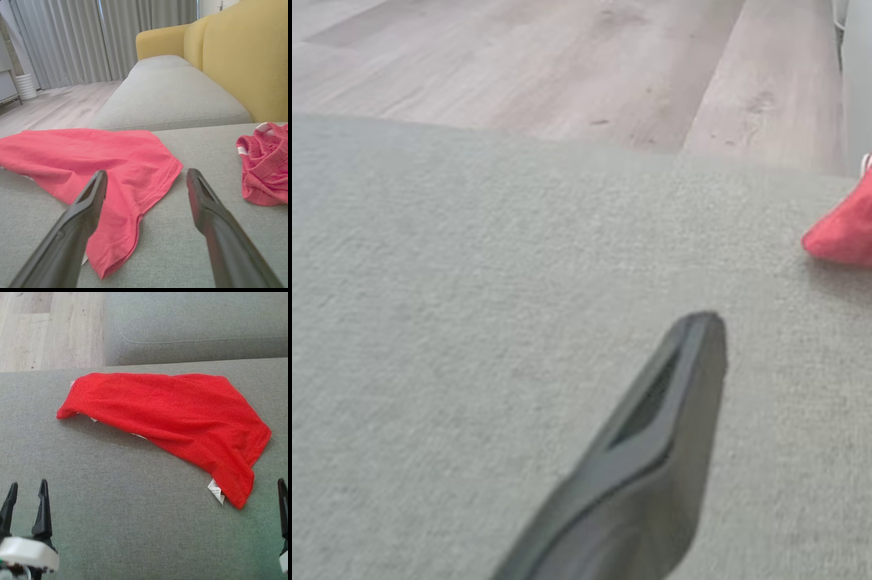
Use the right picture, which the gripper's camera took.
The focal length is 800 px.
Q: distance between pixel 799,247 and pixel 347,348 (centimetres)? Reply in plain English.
Pixel 799,247 and pixel 347,348 are 17.2 centimetres apart.
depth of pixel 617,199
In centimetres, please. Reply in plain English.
From where the picture was taken, pixel 617,199 is about 38.6 centimetres away.
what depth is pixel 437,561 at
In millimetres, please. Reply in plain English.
Pixel 437,561 is at a depth of 219 millimetres.
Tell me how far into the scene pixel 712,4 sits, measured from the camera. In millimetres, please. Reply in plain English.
In camera coordinates, pixel 712,4 has a depth of 2161 millimetres.
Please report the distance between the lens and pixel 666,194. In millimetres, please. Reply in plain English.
From the viewpoint of this photo, pixel 666,194 is 395 millimetres away.
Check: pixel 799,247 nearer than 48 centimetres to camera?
Yes.
